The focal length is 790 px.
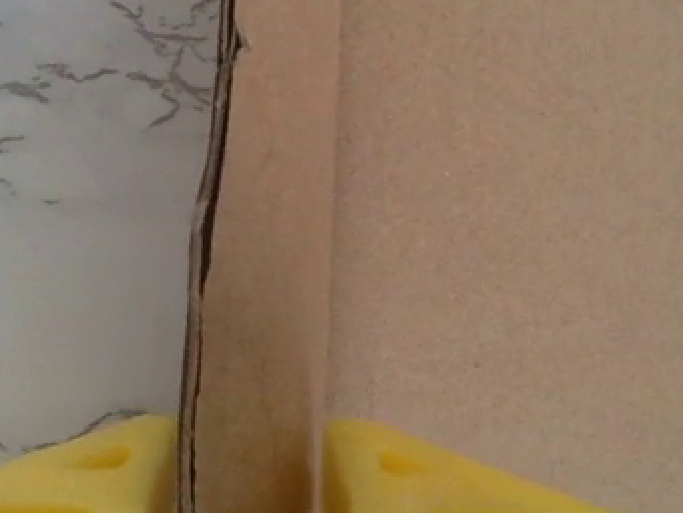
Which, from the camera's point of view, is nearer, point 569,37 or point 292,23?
point 292,23

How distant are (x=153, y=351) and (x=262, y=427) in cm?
2.1

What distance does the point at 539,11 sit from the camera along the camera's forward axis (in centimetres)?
13.8

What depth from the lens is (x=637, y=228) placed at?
150 mm

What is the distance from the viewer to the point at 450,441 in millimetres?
127

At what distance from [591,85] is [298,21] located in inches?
2.35

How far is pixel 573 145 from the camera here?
0.466 ft

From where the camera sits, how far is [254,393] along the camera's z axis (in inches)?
3.92

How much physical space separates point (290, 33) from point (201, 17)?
0.013m

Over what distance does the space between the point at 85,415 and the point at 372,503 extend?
49 mm

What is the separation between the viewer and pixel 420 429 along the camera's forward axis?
124 millimetres

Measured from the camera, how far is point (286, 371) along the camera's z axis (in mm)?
104

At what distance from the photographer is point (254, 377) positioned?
100mm

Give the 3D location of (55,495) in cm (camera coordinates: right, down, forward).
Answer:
(-2.6, 2.2, 7.0)

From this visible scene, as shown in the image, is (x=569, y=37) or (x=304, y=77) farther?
(x=569, y=37)

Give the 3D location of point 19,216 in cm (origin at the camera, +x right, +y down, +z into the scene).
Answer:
(-4.2, -0.5, 9.9)

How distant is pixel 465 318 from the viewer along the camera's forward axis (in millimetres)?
129

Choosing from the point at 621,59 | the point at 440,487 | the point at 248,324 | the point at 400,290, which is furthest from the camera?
the point at 621,59

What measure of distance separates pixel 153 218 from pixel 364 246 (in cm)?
3.2

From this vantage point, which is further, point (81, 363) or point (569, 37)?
point (569, 37)

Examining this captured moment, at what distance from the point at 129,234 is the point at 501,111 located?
0.065m

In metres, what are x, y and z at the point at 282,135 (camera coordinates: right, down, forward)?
(-0.008, -0.017, 0.111)

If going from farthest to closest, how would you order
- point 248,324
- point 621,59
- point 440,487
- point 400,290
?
point 621,59
point 400,290
point 248,324
point 440,487
